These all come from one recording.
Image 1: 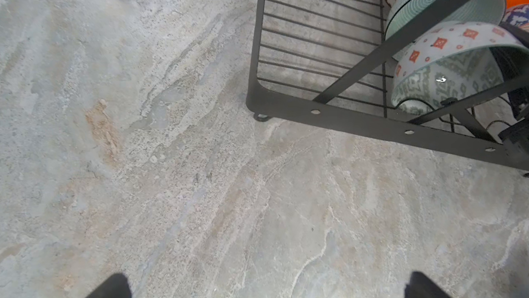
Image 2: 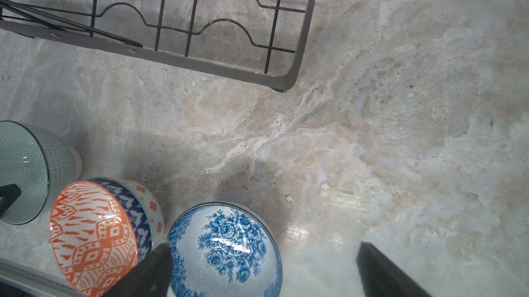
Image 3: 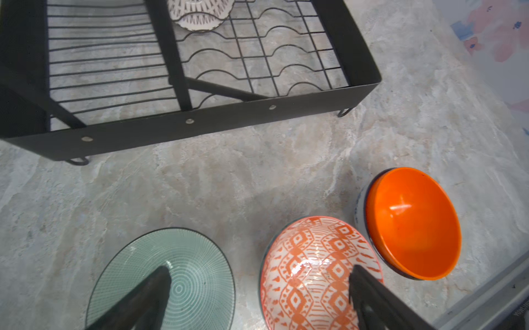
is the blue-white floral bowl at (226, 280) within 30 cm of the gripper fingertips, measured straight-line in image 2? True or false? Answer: true
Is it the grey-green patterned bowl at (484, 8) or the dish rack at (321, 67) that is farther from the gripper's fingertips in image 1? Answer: grey-green patterned bowl
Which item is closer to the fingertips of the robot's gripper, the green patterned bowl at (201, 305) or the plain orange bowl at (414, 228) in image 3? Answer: green patterned bowl
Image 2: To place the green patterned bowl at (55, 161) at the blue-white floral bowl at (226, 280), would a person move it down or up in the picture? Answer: down
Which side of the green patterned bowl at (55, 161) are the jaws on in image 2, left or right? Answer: right
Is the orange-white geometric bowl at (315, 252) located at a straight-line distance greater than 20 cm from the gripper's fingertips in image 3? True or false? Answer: false
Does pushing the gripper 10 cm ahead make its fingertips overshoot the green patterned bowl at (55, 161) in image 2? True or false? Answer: false
